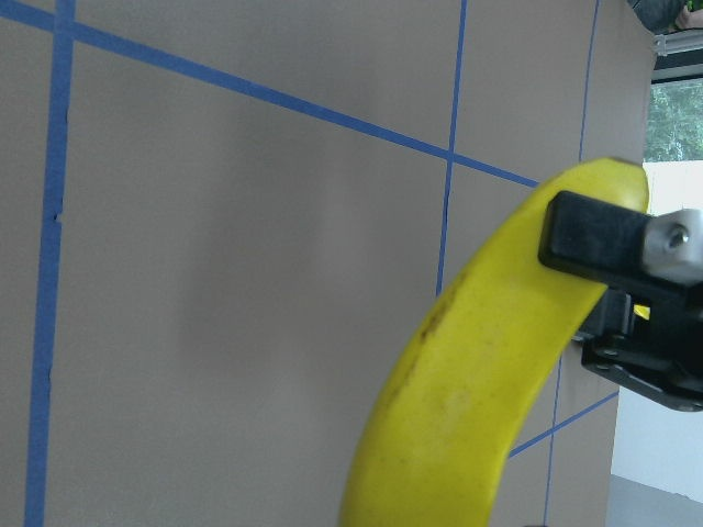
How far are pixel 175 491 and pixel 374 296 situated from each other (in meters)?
0.234

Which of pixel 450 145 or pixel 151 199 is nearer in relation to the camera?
pixel 151 199

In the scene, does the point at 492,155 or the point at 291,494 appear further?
the point at 492,155

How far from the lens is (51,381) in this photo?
284 millimetres

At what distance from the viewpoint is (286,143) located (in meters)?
0.392

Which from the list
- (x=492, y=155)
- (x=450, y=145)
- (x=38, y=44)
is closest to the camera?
(x=38, y=44)

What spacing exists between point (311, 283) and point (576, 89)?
62.0 cm

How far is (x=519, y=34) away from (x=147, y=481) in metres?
0.642

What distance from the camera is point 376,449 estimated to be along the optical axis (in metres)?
0.153

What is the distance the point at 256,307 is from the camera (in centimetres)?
38.5

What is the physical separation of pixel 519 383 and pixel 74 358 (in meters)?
0.250

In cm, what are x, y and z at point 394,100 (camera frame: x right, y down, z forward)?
(4.1, -15.6, 48.2)

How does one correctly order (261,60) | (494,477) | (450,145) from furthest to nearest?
1. (450,145)
2. (261,60)
3. (494,477)

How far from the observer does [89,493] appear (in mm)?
305

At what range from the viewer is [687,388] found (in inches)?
8.33

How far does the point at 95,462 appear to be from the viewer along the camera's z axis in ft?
1.004

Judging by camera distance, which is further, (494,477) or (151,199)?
(151,199)

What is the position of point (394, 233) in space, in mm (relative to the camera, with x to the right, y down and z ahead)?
(43, -32, 501)

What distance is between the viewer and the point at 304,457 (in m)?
0.437

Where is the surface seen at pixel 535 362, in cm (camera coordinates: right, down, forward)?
(5.8, 3.1, 16.2)

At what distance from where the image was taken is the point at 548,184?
0.568ft

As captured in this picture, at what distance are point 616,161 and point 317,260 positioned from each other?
0.899ft

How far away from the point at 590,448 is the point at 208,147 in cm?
101.1
